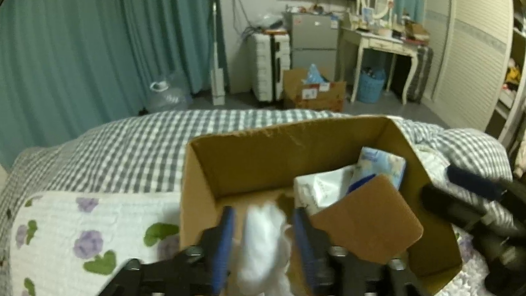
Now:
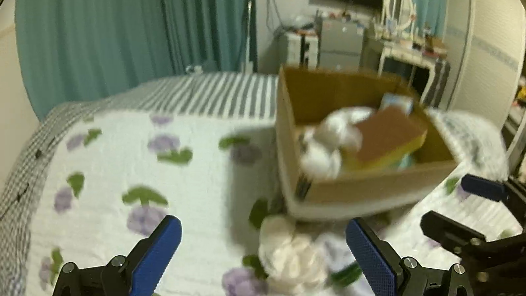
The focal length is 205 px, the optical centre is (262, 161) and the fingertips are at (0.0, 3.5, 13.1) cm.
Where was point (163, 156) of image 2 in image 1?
[88, 263]
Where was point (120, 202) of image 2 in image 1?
out of view
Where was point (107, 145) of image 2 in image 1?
[42, 245]
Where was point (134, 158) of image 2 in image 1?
[64, 266]
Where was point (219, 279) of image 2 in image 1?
out of view
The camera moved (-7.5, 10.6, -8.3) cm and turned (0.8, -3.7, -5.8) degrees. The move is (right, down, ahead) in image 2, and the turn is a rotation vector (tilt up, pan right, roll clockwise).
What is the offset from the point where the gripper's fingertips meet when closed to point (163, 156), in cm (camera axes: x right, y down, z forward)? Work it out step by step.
Match in image 1: (88, 263)
Lens distortion: too large to triangulate
Depth ≈ 24.5 cm
Right of the camera ≈ -12.9 cm
Down from the camera ≈ -0.6 cm
From the fingertips = (right, down, depth) - fingertips = (-12.9, -0.6, 24.5) - (0.0, 3.5, 13.1) = (-12.9, -4.1, 11.4) cm
If I closed now, would that point be between the fingertips? no
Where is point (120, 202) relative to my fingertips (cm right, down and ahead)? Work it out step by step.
Match in image 1: out of view, so can't triangulate
Depth ≈ 17.7 cm
Right of the camera ≈ -15.1 cm
Down from the camera ≈ 4.4 cm
From the fingertips = (right, down, depth) - fingertips = (-15.1, 4.4, 17.7) - (0.0, 3.5, 13.1) = (-15.1, 0.9, 4.6) cm
If I closed now, would that point be between the fingertips? no
